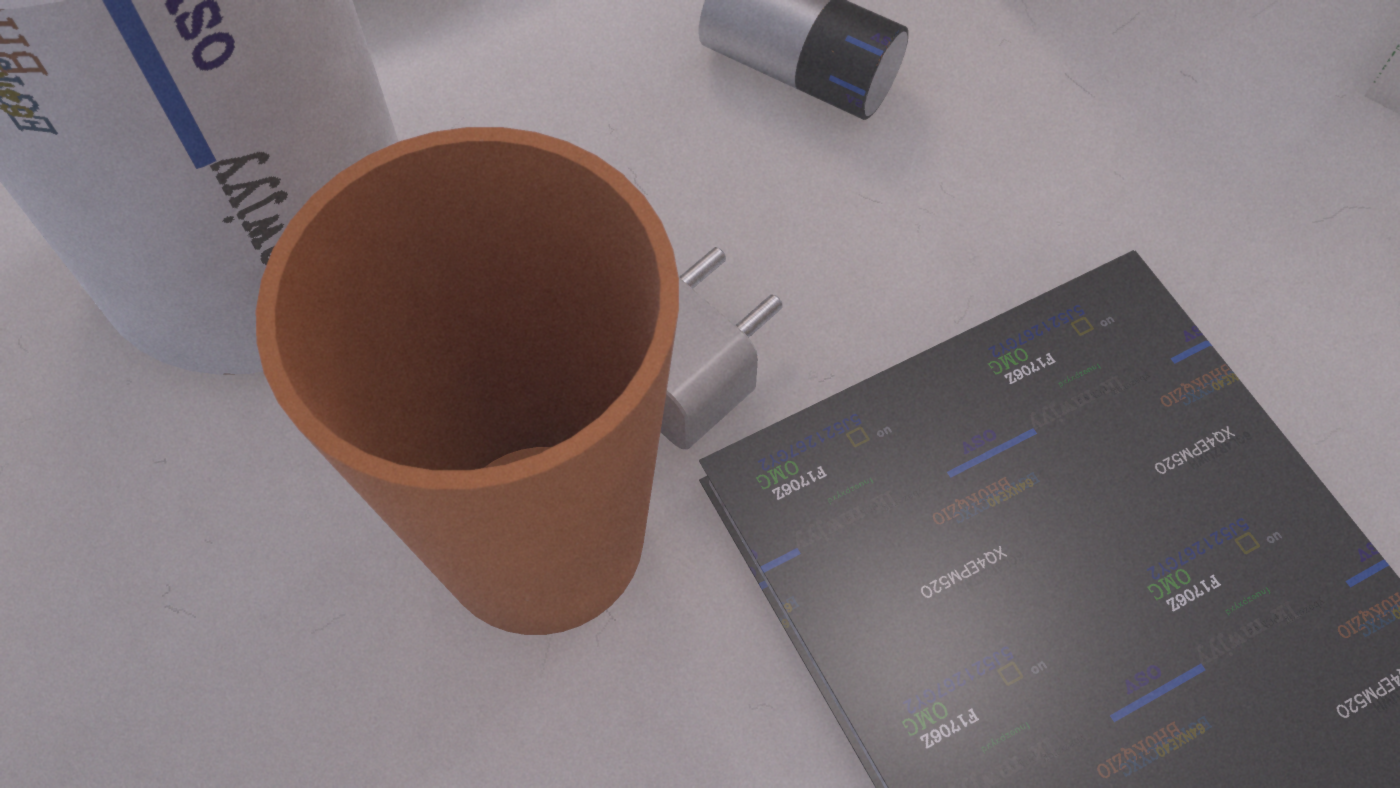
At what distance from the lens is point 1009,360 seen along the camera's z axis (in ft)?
1.030

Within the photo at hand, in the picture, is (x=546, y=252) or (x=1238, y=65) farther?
(x=1238, y=65)

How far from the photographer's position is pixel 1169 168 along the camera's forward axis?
1.161 feet

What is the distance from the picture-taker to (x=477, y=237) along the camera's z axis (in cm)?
24.9

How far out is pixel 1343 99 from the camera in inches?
14.33

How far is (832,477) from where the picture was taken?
0.301 m

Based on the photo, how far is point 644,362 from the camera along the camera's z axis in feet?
0.683

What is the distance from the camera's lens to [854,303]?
33.5 cm

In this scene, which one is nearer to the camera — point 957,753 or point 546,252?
point 546,252

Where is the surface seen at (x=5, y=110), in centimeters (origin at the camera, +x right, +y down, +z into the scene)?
(-12.1, -5.0, 23.5)

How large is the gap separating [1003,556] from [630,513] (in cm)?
8.9

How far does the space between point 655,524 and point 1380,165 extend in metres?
0.215

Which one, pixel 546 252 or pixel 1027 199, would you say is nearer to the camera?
pixel 546 252

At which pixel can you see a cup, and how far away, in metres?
(484,361), 0.281 metres

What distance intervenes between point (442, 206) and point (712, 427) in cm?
9.9

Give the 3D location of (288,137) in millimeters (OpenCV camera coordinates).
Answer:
(-81, -50, 264)

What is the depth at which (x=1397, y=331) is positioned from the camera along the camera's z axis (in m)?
0.331

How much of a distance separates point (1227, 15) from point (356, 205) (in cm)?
26.6
